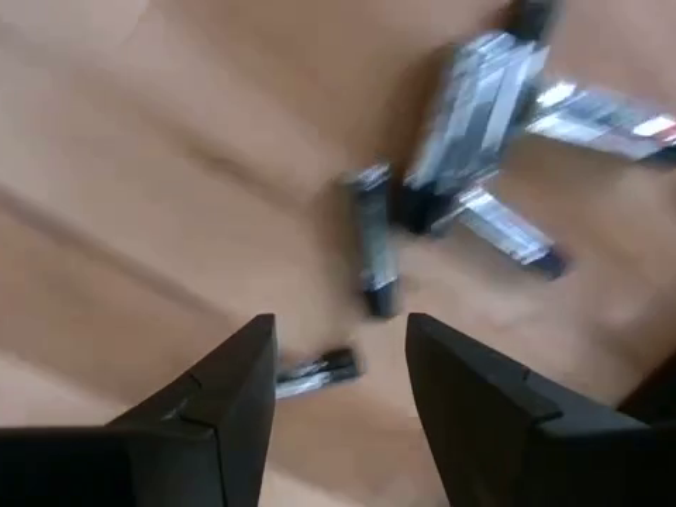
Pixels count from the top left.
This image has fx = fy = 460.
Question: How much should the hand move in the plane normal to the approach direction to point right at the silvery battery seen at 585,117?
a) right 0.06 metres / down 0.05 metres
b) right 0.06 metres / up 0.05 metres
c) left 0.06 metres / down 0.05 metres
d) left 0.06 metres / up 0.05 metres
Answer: b

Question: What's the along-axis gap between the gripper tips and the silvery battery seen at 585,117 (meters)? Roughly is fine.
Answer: 0.03 metres

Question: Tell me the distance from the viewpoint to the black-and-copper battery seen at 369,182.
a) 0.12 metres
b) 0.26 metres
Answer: a

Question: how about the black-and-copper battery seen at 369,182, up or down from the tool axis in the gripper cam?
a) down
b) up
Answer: b

